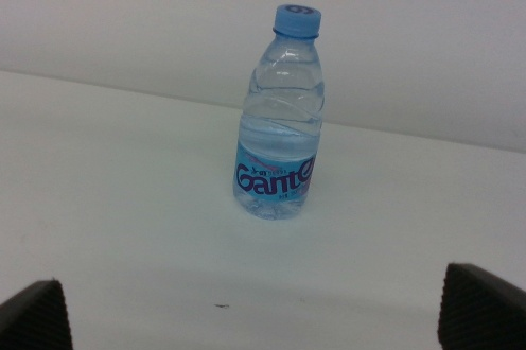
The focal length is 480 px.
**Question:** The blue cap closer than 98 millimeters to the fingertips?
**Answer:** Nope.

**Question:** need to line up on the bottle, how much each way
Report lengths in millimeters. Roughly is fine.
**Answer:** Right by 25 millimeters; up by 3 millimeters.

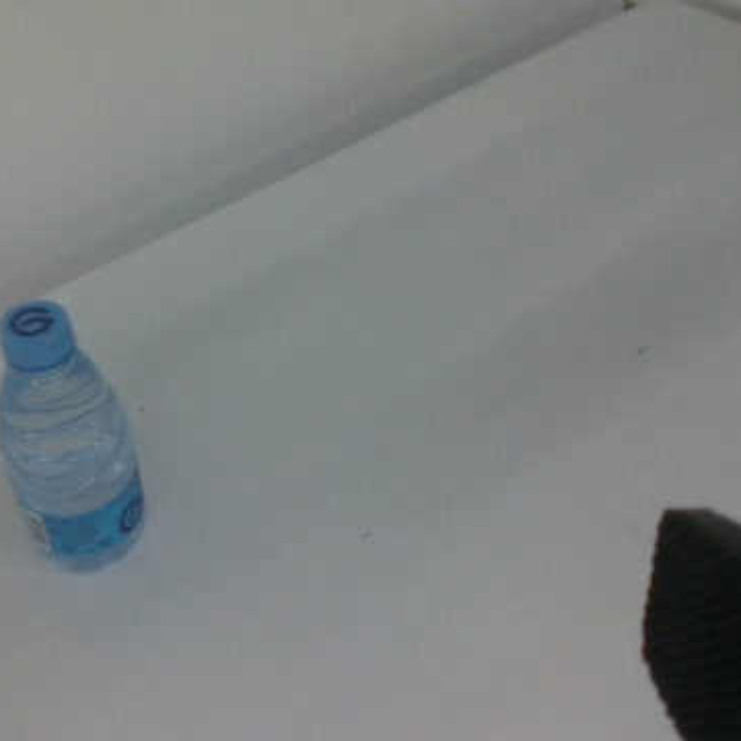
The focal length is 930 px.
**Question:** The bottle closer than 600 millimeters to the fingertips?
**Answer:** Yep.

